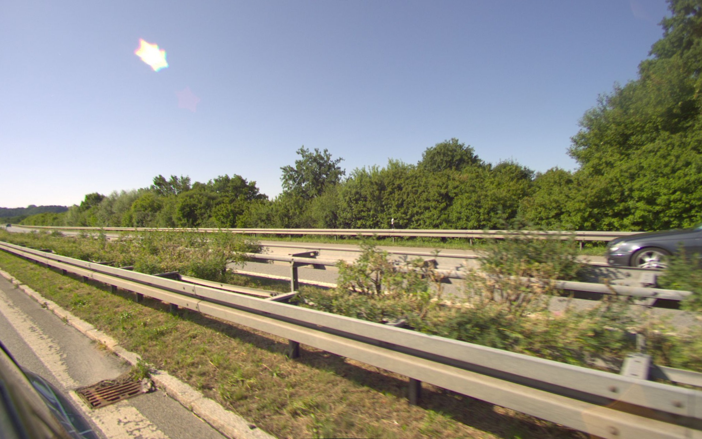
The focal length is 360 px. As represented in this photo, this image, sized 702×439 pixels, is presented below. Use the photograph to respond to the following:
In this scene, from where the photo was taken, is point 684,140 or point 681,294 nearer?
point 681,294

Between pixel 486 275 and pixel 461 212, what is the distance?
1569cm

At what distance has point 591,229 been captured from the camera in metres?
14.6

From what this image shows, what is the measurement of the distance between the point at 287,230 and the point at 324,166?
756 inches

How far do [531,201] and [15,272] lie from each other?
18863 millimetres

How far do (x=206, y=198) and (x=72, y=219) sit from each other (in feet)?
177

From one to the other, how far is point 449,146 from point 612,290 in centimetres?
3569

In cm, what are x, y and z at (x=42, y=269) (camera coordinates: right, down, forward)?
(-910, 148, 1094)

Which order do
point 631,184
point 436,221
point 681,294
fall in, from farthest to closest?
1. point 436,221
2. point 631,184
3. point 681,294

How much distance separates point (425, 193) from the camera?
20.1 metres

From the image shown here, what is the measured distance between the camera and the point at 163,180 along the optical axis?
254 ft

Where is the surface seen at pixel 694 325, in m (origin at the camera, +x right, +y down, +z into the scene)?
(1.80, 0.54, 1.88)

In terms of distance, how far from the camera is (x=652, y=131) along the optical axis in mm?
15171

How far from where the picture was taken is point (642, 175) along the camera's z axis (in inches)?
550

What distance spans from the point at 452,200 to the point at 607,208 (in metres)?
7.24

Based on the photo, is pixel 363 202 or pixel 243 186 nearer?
pixel 363 202

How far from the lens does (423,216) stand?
1949cm

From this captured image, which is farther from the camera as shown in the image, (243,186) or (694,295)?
(243,186)

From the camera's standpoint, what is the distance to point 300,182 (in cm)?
4502

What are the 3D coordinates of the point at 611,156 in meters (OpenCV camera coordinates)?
(11.48, -2.59, 15.73)

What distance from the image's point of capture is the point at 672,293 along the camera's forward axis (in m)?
2.56

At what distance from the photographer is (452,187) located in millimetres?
19353

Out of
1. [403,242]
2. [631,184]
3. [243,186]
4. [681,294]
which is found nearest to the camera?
[681,294]
